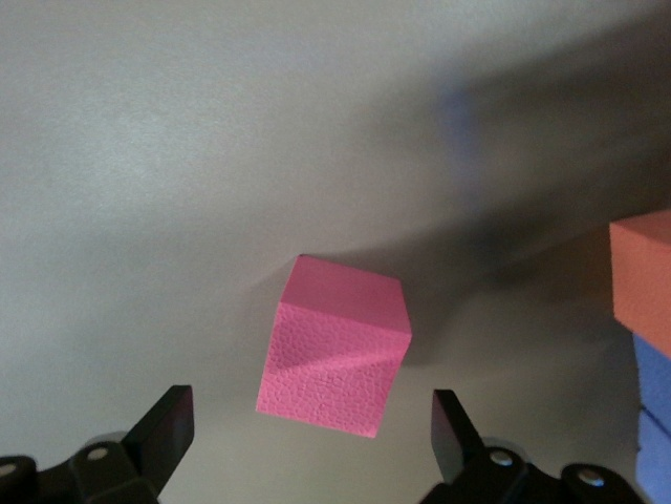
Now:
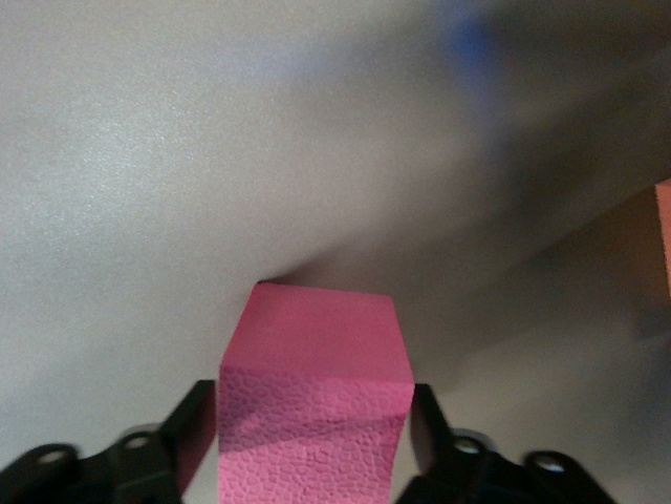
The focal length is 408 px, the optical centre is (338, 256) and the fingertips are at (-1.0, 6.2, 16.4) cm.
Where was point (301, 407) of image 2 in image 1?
[330, 340]
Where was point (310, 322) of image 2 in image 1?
[340, 287]
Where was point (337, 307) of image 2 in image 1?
[359, 279]
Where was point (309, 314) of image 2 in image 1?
[339, 282]
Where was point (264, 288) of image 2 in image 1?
[306, 259]
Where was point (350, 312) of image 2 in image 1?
[369, 284]
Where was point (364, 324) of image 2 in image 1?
[378, 294]
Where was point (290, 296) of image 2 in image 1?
[326, 267]
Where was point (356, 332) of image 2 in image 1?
[373, 297]
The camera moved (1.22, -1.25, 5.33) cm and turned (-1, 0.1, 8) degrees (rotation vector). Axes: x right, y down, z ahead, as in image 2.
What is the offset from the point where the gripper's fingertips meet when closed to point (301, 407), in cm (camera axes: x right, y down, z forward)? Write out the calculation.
In image 1: (330, 340)
Lens distortion: small
Without the rotation = (330, 340) rotated by (1, -0.1, -8) degrees = (341, 333)
Disparity in y = 333 − 407 = -74 px
Pixels from centre = 333 − 256 = 77 px
Depth = (focal length × move down − pixels from centre × move ahead) ÷ disparity = (408 × (-1.25) − 77 × 5.33) ÷ (-74) = (-510 − 410.41) ÷ (-74) = -920.41 ÷ (-74) = 12.4 cm
Right of the camera = (x − centre x) × depth ÷ focal length = (301 − 338) × 12.4 ÷ 408 = -1.1 cm
Down from the camera = (y − centre y) × depth ÷ focal length = (407 − 256) × 12.4 ÷ 408 = 4.6 cm
From the fingertips = (right, down, depth) − fingertips = (-1.1, 4.6, 12.4) − (-1.0, 6.2, 16.4) = (-0.1, -1.6, -4.0) cm
Between the fingers? no
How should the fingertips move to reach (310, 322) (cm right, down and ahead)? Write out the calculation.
In image 1: (340, 287)
Lens distortion: small
Without the rotation = (340, 287) rotated by (1, -0.1, -8) degrees = (343, 279)
Disparity in y = 279 − 322 = -43 px
Pixels from centre = 279 − 256 = 23 px
Depth = (focal length × move down − pixels from centre × move ahead) ÷ disparity = (408 × (-1.25) − 23 × 5.33) ÷ (-43) = (-510 − 122.59) ÷ (-43) = -632.59 ÷ (-43) = 14.7 cm
Right of the camera = (x − centre x) × depth ÷ focal length = (310 − 338) × 14.7 ÷ 408 = -1.0 cm
Down from the camera = (y − centre y) × depth ÷ focal length = (322 − 256) × 14.7 ÷ 408 = 2.4 cm
From the fingertips = (right, down, depth) − fingertips = (-1.0, 2.4, 14.7) − (-1.0, 6.2, 16.4) = (0.0, -3.8, -1.7) cm
Between the fingers? no
